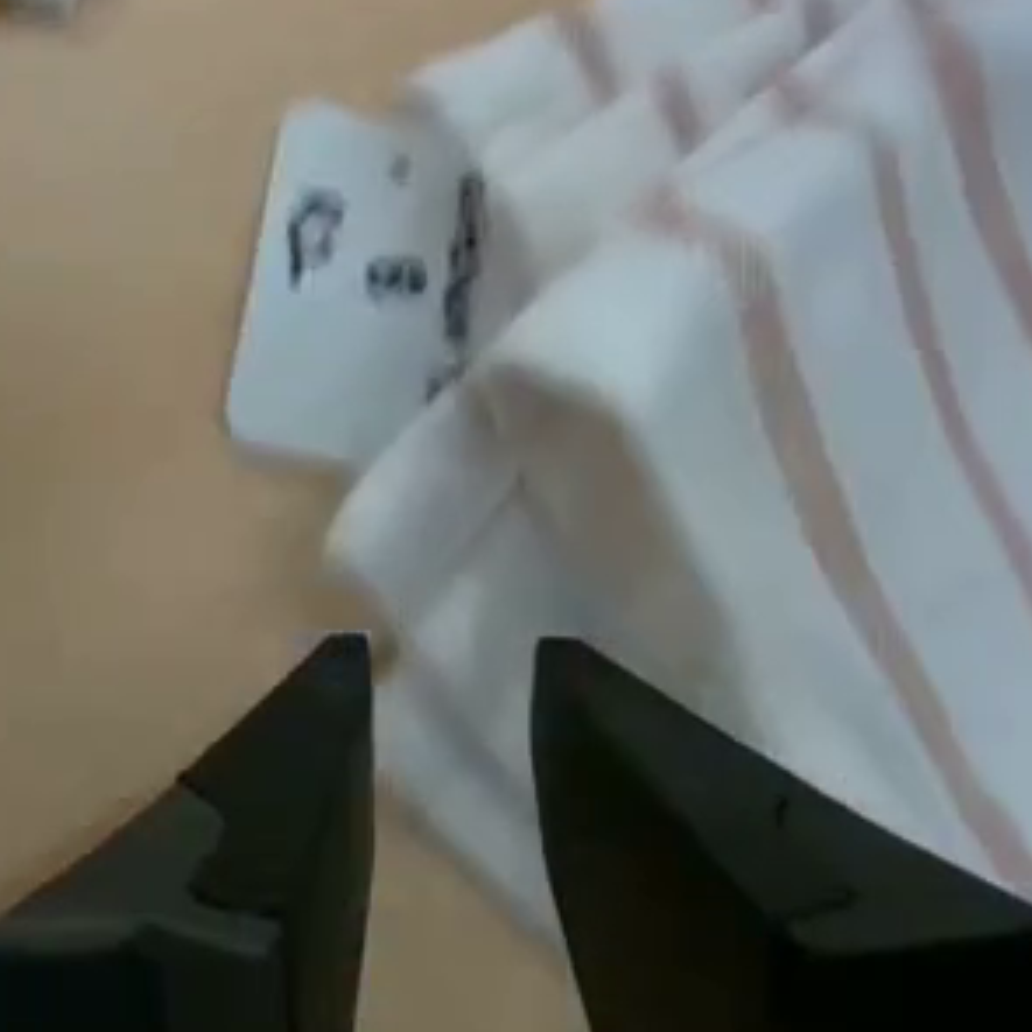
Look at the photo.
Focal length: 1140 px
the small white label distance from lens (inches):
5.8
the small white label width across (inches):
1.2
